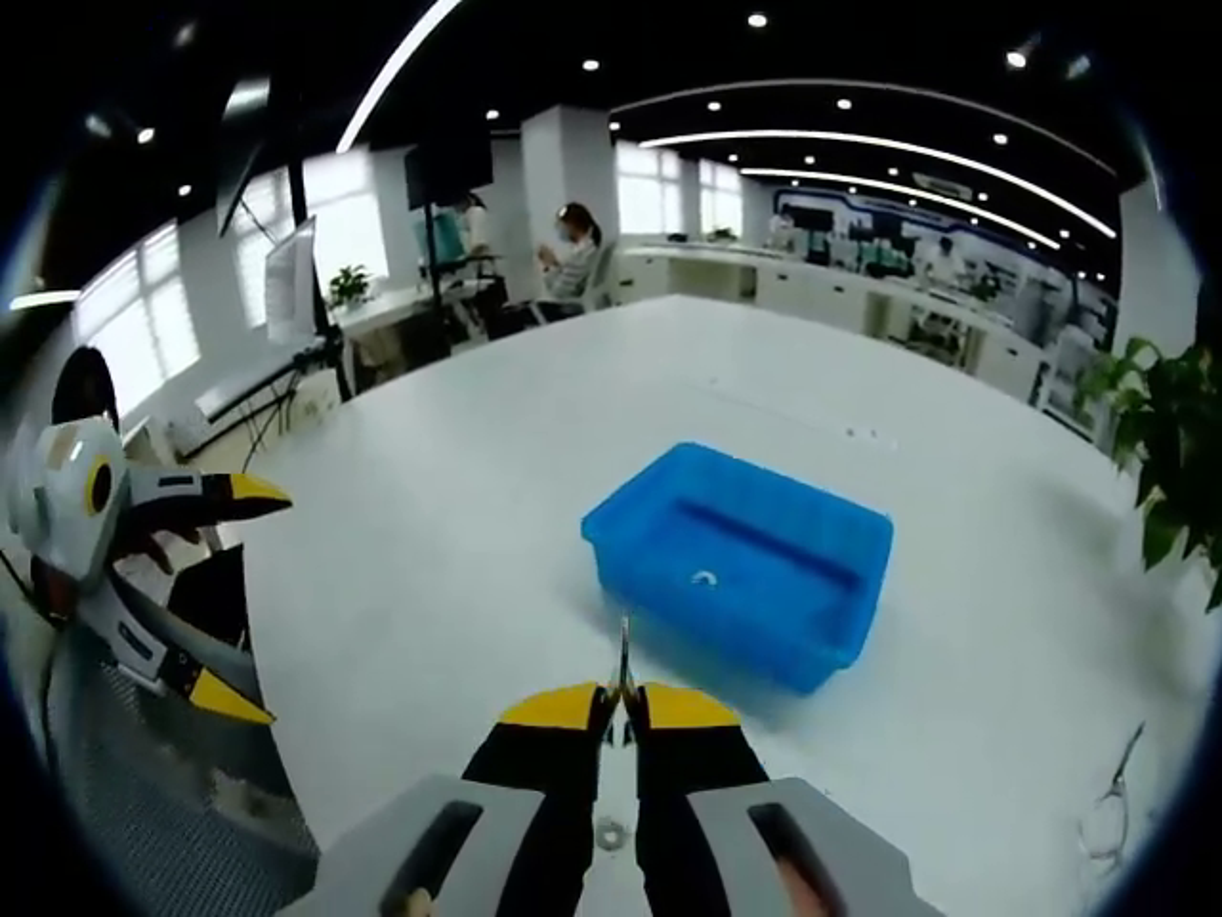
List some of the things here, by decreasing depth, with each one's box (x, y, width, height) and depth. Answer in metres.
- computer monitor: [790, 206, 44, 27], 3.955 m
- computer monitor: [871, 210, 32, 29], 3.330 m
- white desk: [621, 245, 425, 156], 3.135 m
- green leafy plant: [328, 266, 42, 40], 2.165 m
- white desk: [332, 279, 157, 59], 1.749 m
- computer monitor: [414, 210, 52, 57], 1.401 m
- blue plastic bin: [582, 443, 312, 250], 0.250 m

